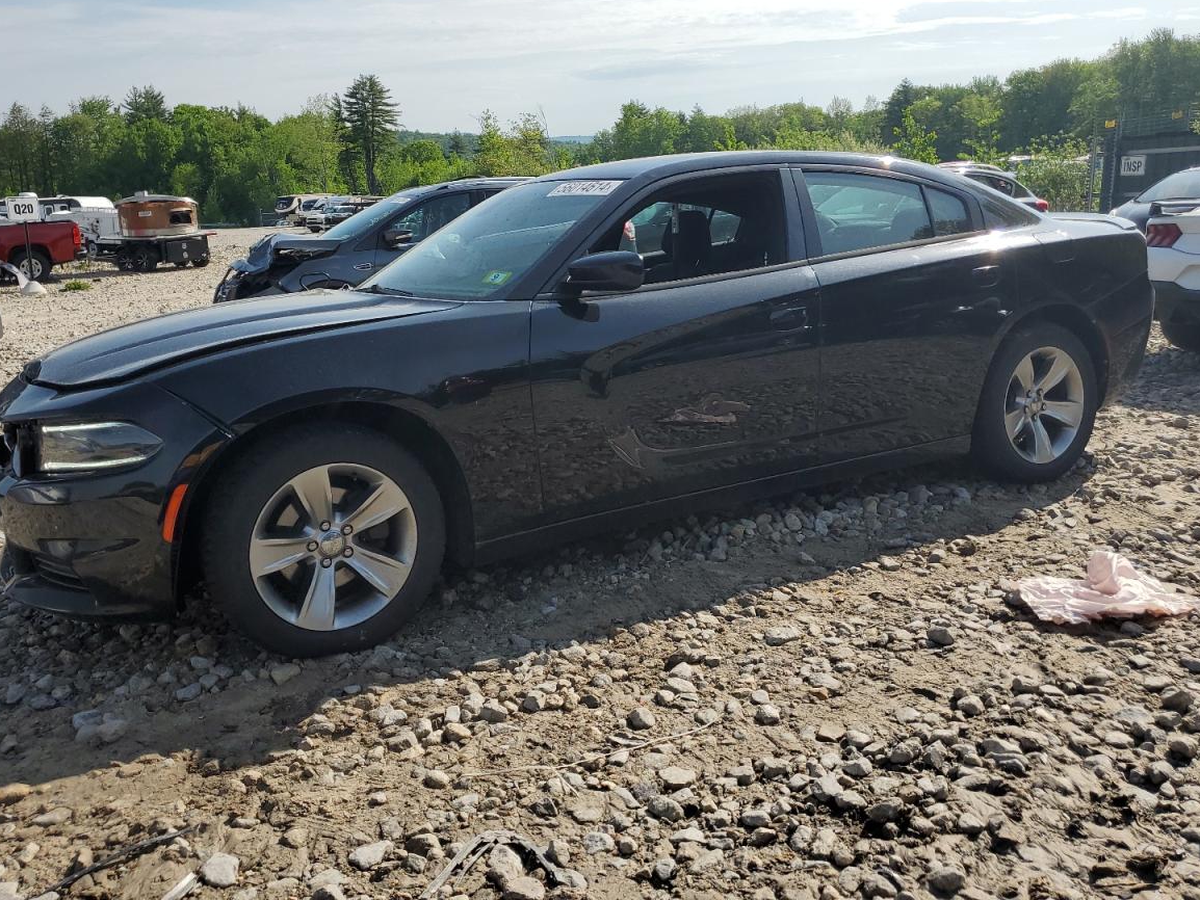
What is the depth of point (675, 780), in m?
2.801
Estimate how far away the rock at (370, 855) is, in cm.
251.8
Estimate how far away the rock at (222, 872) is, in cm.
248.0
